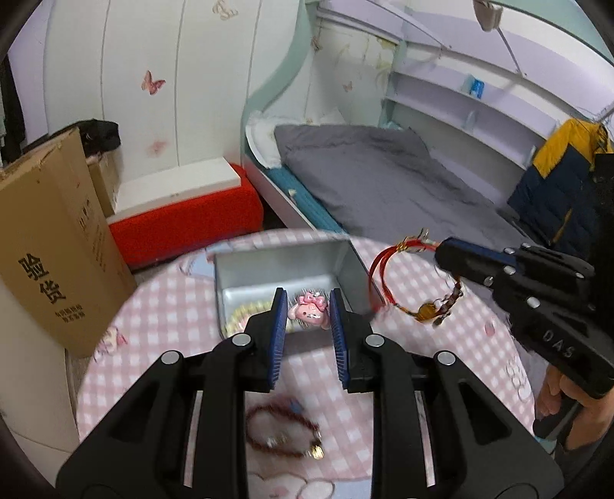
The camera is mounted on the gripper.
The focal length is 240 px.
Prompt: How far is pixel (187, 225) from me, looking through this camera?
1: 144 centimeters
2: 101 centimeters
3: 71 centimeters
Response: 2

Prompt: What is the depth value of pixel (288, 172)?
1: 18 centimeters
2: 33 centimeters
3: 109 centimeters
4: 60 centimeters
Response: 3

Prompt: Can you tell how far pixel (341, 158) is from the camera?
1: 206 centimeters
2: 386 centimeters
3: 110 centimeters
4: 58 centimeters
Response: 3

